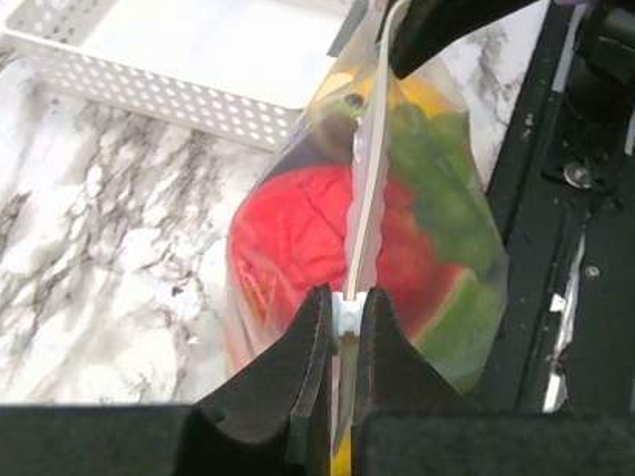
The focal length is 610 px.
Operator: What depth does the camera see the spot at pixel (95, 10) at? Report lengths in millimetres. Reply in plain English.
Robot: About 644 mm from the camera.
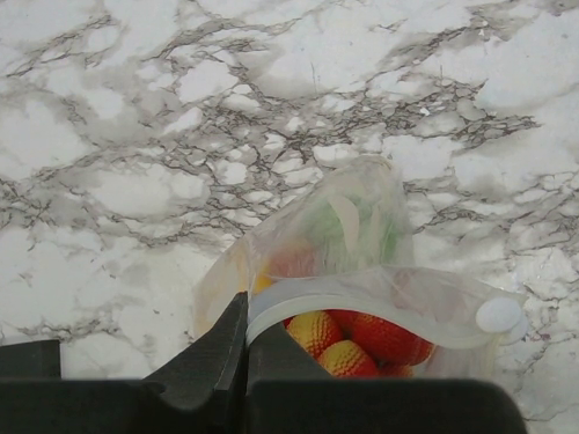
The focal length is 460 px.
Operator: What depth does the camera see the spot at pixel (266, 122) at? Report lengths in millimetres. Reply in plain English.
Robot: About 416 mm from the camera.
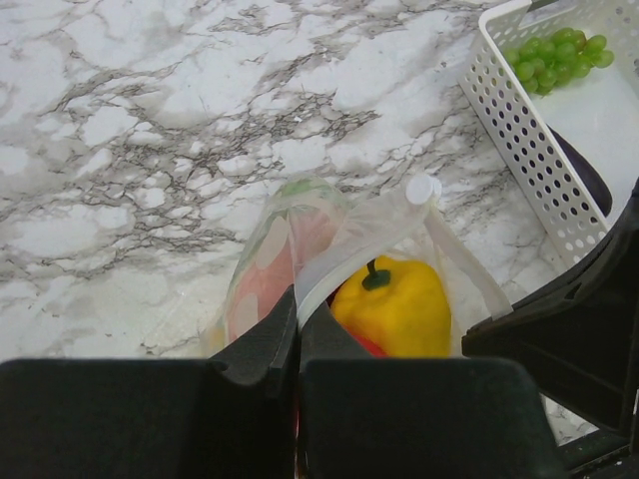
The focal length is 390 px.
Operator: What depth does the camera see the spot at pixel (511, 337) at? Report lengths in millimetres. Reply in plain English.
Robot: About 197 mm from the camera.
